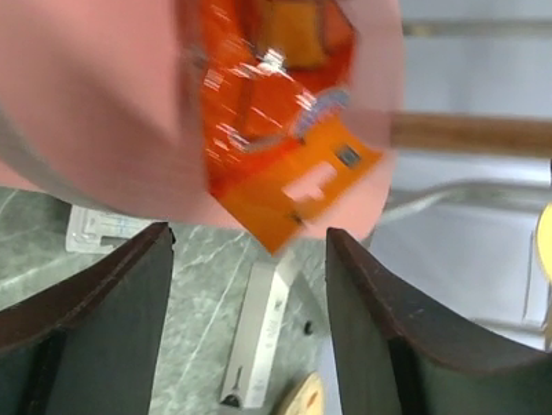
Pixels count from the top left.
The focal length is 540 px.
Question: Are you pointing at the orange snack packet @ (x=273, y=37) closely enough that the miss is under 20 mm? True or false?
Answer: false

Question: Suppose you drive the end effector forward by 80 mm. Would you still come up short of the orange snack packet @ (x=273, y=37)? True or false?
Answer: false

